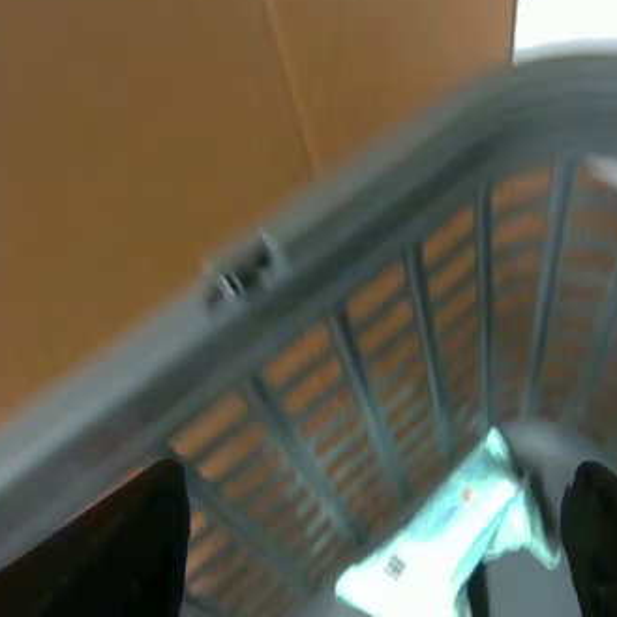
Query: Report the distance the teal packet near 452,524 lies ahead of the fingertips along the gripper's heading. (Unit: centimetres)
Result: 16.7 centimetres
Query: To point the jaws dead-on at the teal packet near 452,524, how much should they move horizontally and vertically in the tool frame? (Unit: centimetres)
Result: 4.4 centimetres right, 19.1 centimetres down
